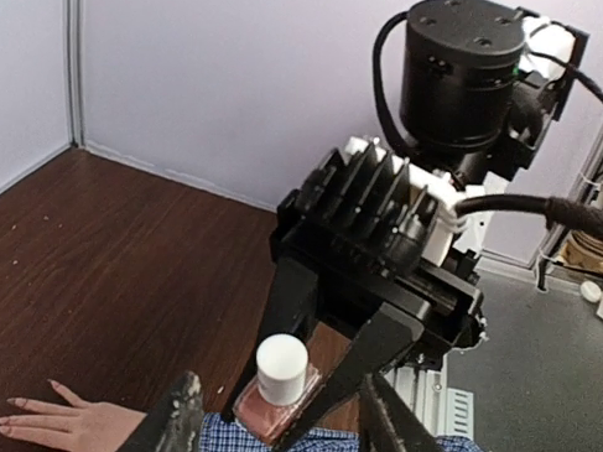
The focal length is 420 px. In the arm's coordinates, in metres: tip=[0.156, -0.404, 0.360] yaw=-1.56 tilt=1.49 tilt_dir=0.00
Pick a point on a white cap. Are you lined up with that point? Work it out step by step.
White cap: at (281, 356)
Spot straight below the gripper: below the picture
Error right in the picture ≈ 0.002 m
Error up in the picture ≈ 0.025 m
Picture right, in the arm's axes = (cos(yaw), sin(yaw)) = (cos(-1.56), sin(-1.56)) = (0.011, -1.000)
Picture up, in the arm's axes = (-sin(yaw), cos(yaw)) = (1.000, 0.011)
Move = error right * picture right + error up * picture up = 0.002 * (0.011, -1.000) + 0.025 * (1.000, 0.011) = (0.025, -0.002) m
Goal = tip + move = (0.156, -0.404) + (0.025, -0.002) = (0.181, -0.406) m
Length of the move = sqrt(0.025^2 + (-0.002)^2) = 0.025 m
Lined up (within 0.02 m)? 0.025 >= 0.02, so no
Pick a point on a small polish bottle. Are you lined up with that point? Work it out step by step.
Small polish bottle: at (279, 393)
Spot straight below the gripper: below the picture
Error right in the picture ≈ 0.003 m
Error up in the picture ≈ 0.021 m
Picture right, in the arm's axes = (cos(yaw), sin(yaw)) = (cos(-1.56), sin(-1.56)) = (0.011, -1.000)
Picture up, in the arm's axes = (-sin(yaw), cos(yaw)) = (1.000, 0.011)
Move = error right * picture right + error up * picture up = 0.003 * (0.011, -1.000) + 0.021 * (1.000, 0.011) = (0.021, -0.003) m
Goal = tip + move = (0.156, -0.404) + (0.021, -0.003) = (0.177, -0.407) m
Length of the move = sqrt(0.021^2 + (-0.003)^2) = 0.021 m
Lined up (within 0.02 m)? 0.021 >= 0.02, so no
